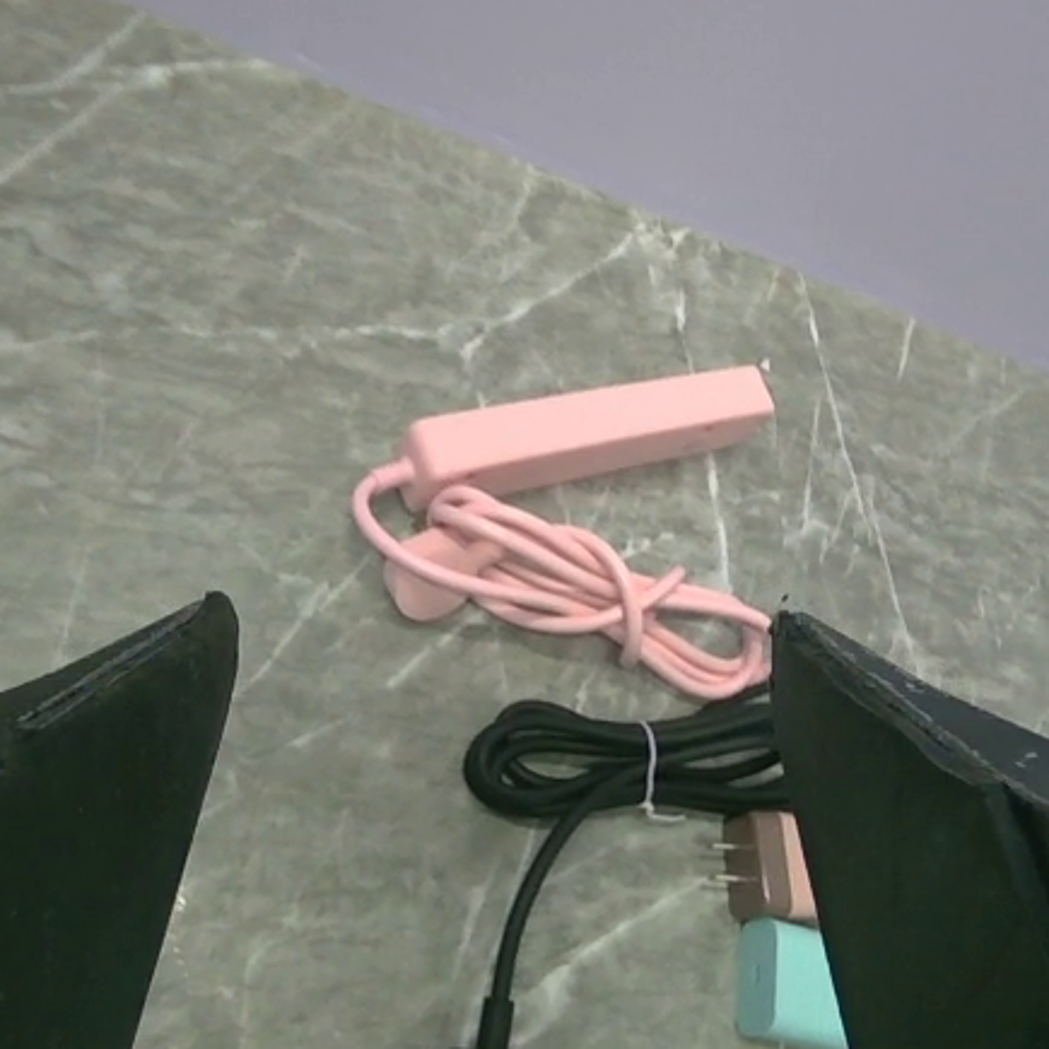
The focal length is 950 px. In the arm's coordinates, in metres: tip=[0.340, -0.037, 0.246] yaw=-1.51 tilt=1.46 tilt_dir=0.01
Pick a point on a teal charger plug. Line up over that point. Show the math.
Teal charger plug: pixel (789, 1004)
Going straight down, the gripper lands at: (261, 890)
Error right in the image ≈ 0.197 m
Error up in the image ≈ -0.029 m
Image right, in the arm's axes = (cos(yaw), sin(yaw)) = (cos(-1.51), sin(-1.51)) = (0.061, -0.998)
Image up, in the arm's axes = (-sin(yaw), cos(yaw)) = (0.998, 0.061)
Move = error right × image right + error up × image up = 0.197 × (0.061, -0.998) + (-0.029) × (0.998, 0.061) = (-0.017, -0.198) m
New position = tip + move = (0.340, -0.037) + (-0.017, -0.198) = (0.323, -0.235) m
Distance to move = √((-0.017)² + (-0.198)²) = 0.199 m
Lined up before moving (within 0.02 m)? 0.199 ≥ 0.02, so no
